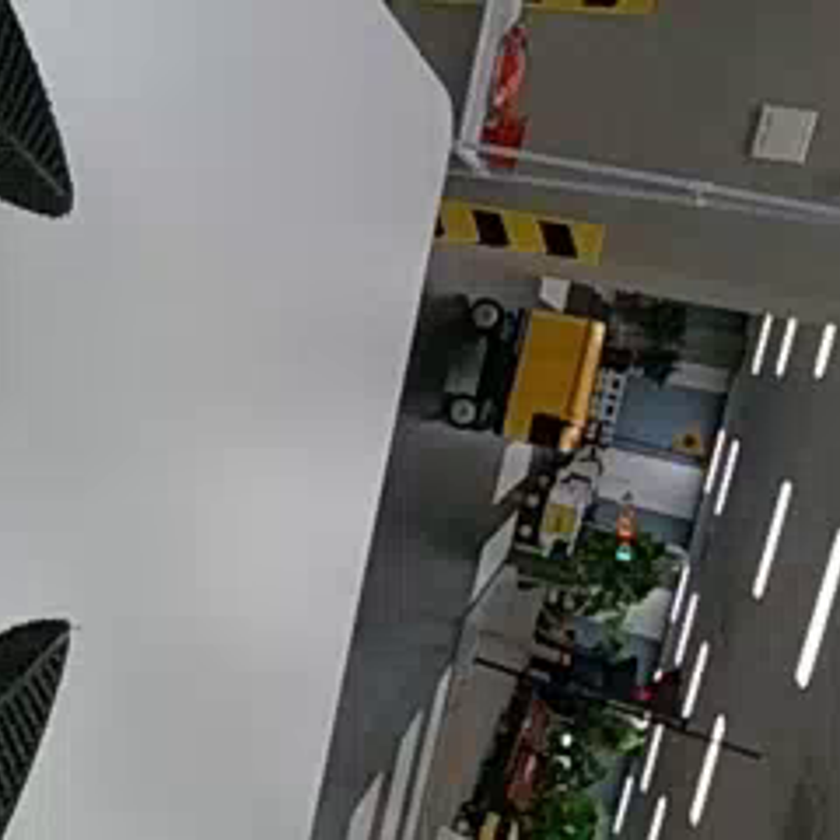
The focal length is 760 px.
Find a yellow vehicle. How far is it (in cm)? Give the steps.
Location: (523, 393)
Endpoints: (511, 435), (539, 308)
Apparent span = √((539 − 511)² + (435 − 308)²) = 130 px
True span ≈ 69.9 cm
Distance from the camera = focal length × true span ÷ apparent span = 760 × 69.9 ÷ 130 = 408.6 cm
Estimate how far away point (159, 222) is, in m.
0.279
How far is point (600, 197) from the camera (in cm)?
200.3
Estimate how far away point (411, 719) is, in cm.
533.2
